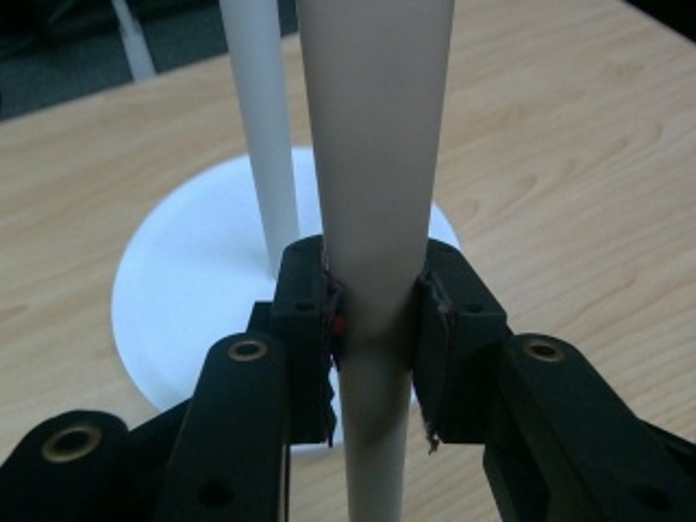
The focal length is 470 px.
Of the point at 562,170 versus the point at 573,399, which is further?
the point at 562,170

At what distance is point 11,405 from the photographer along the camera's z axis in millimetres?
248

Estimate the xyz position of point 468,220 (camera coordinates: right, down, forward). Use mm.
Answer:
(80, -27, 319)

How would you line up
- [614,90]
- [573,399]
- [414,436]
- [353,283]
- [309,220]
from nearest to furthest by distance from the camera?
1. [573,399]
2. [353,283]
3. [414,436]
4. [309,220]
5. [614,90]

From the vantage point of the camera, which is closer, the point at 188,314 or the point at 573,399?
the point at 573,399

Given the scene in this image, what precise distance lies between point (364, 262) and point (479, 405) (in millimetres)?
32

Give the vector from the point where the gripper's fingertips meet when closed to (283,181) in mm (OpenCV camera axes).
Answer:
(-34, -39, 105)

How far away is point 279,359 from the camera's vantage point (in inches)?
2.73

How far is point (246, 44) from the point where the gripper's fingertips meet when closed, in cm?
10.5

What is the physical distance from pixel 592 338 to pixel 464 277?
220mm

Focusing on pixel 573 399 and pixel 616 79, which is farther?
pixel 616 79

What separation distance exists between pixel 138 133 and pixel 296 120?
0.13m

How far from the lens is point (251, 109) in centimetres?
18.8

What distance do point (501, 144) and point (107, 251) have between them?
0.953ft

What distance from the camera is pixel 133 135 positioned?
0.36 metres

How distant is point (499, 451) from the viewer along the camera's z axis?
0.08 m

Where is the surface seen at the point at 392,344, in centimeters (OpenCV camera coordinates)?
(0.9, 1.6, 9.2)

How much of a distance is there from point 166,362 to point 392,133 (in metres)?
0.22

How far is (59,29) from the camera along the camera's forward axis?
1486mm

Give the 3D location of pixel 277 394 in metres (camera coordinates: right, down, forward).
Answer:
(-0.009, 0.018, 0.062)

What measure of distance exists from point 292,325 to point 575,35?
1.543ft

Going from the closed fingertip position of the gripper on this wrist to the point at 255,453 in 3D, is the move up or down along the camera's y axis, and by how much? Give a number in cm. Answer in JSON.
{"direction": "down", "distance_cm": 2.0}

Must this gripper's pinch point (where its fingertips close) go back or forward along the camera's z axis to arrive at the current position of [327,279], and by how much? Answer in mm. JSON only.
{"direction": "back", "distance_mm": 24}

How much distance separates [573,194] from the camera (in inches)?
13.06

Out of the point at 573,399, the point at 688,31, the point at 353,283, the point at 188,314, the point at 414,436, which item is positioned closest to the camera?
the point at 573,399

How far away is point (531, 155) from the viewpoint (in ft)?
1.16

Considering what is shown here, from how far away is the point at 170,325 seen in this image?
0.26 metres
